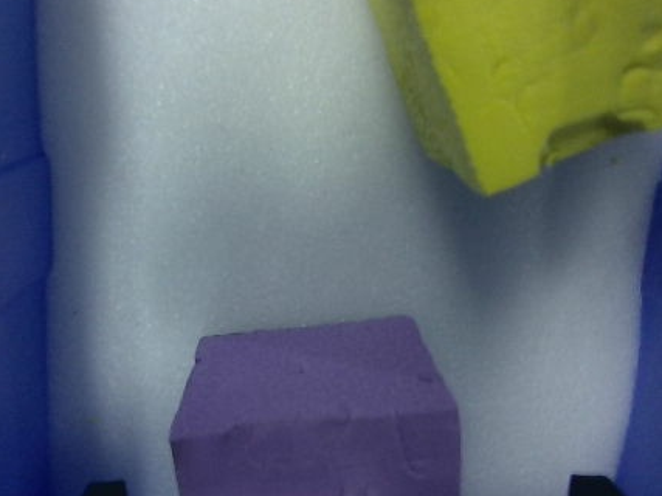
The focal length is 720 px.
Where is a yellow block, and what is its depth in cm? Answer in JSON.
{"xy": [560, 13], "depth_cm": 12.8}
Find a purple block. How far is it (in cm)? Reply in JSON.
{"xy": [323, 470], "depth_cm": 15.0}
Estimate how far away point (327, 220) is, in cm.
19.3
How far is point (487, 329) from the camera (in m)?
0.200
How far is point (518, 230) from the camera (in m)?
0.194
